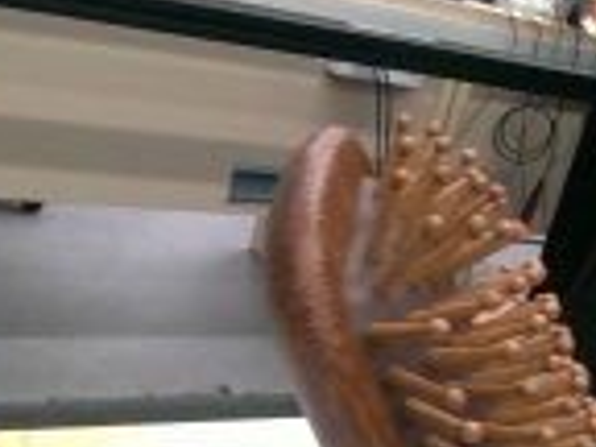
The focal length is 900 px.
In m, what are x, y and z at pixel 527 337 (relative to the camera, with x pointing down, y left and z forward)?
(0.018, -0.036, 0.140)

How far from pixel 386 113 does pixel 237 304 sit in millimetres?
582

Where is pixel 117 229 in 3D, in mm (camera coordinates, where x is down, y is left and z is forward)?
(17, 421, 2095)

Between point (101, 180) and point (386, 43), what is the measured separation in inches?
20.79

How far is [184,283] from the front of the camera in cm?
192.4

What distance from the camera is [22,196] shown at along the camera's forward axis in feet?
4.510

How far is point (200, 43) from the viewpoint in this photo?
136.8 cm

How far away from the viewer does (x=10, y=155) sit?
133.8 centimetres

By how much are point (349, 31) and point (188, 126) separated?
1.346ft

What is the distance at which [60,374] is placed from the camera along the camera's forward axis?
1.507 meters

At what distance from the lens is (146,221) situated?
86.04 inches

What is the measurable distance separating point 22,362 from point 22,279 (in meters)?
0.300

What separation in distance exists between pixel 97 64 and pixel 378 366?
49.39 inches

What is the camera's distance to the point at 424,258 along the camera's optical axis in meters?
0.138

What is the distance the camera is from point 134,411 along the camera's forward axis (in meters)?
1.456

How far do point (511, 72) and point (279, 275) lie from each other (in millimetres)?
1156

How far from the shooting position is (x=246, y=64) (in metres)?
1.407

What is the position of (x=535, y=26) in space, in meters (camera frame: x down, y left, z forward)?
(-0.340, -0.414, 1.591)
